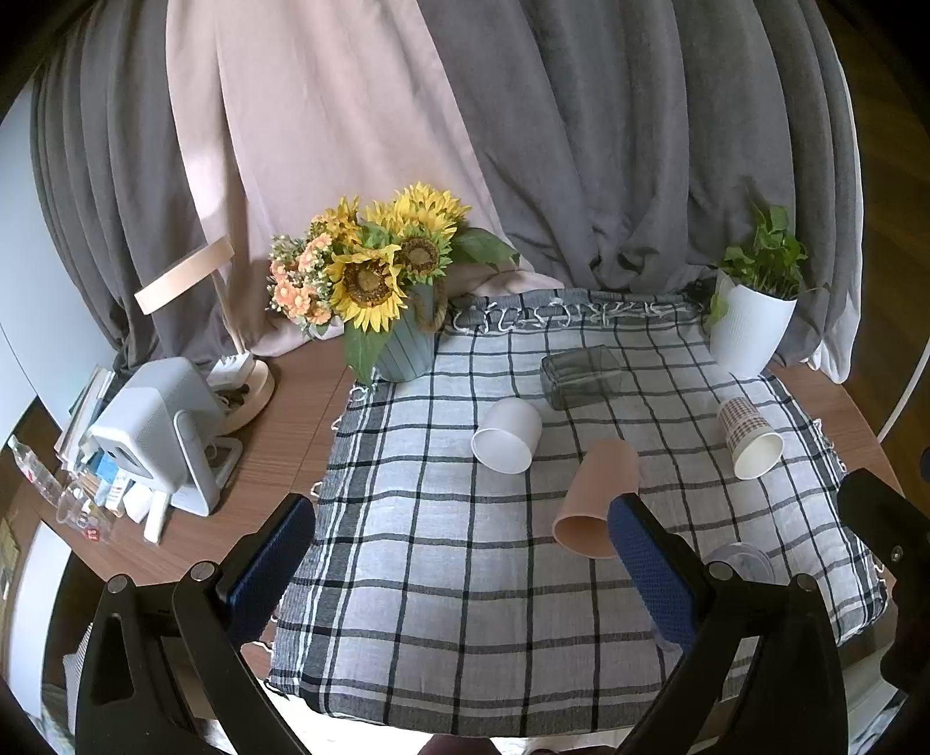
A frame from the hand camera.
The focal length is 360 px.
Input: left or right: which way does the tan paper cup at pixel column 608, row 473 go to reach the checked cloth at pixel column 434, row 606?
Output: left
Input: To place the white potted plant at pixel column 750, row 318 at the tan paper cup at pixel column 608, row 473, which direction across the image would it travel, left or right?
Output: left
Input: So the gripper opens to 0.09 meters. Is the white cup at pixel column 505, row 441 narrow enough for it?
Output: yep
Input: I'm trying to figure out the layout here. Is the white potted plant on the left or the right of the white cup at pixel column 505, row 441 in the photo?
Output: right
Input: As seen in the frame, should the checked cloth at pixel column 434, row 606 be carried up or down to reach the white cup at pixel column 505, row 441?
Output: up
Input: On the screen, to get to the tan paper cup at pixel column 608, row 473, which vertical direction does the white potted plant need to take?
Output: down
